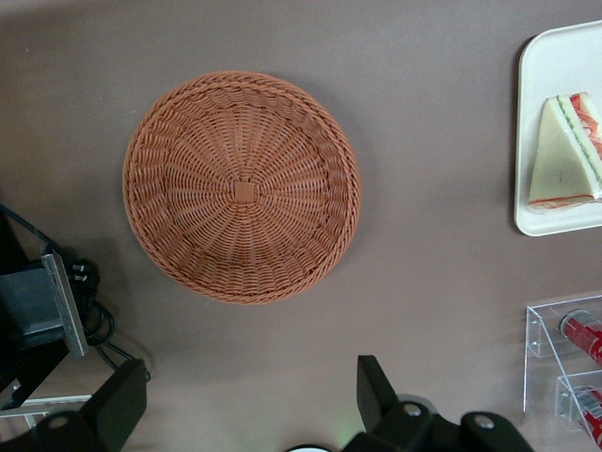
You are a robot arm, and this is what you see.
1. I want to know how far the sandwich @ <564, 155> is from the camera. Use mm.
436 mm.
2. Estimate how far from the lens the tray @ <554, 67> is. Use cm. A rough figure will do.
45 cm.
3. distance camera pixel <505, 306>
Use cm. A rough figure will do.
57 cm.
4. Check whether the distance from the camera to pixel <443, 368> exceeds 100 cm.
No.
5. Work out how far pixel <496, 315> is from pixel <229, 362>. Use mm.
435 mm.
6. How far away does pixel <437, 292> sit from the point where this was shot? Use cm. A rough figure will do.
56 cm.
